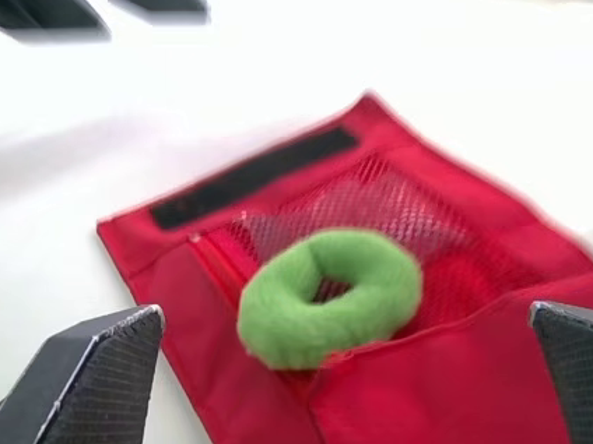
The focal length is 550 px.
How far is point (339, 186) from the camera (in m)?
0.29
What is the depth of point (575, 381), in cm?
8.8
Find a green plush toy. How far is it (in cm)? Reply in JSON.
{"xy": [291, 331], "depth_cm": 19.5}
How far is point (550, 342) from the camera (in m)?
0.10
